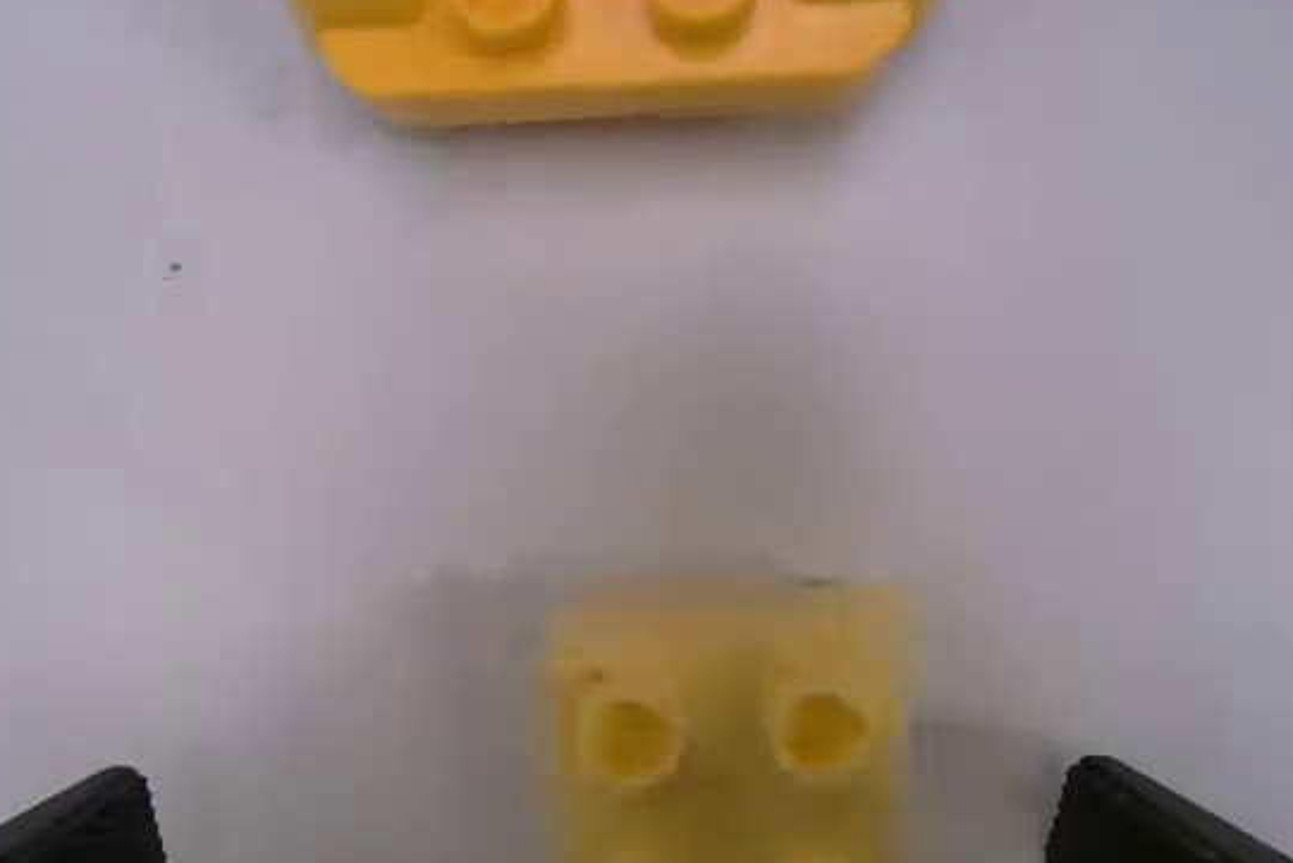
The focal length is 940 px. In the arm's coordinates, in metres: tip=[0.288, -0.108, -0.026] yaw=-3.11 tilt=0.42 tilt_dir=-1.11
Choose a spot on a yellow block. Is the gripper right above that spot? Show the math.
Yellow block: pixel (457, 8)
Going straight down, the gripper lands at: (608, 816)
Gap right in the image ≈ -0.010 m
Gap up in the image ≈ 0.075 m
Image right, in the arm's axes = (cos(yaw), sin(yaw)) = (cos(-3.11), sin(-3.11)) = (-1.000, -0.032)
Image up, in the arm's axes = (-sin(yaw), cos(yaw)) = (0.032, -1.000)
Move = gap right × image right + gap up × image up = -0.010 × (-1.000, -0.032) + 0.075 × (0.032, -1.000) = (0.012, -0.075) m
Goal = tip + move = (0.288, -0.108) + (0.012, -0.075) = (0.300, -0.183) m
Distance to move = √(0.012² + (-0.075)²) = 0.076 m
Lined up (within 0.02 m)? 0.076 ≥ 0.02, so no
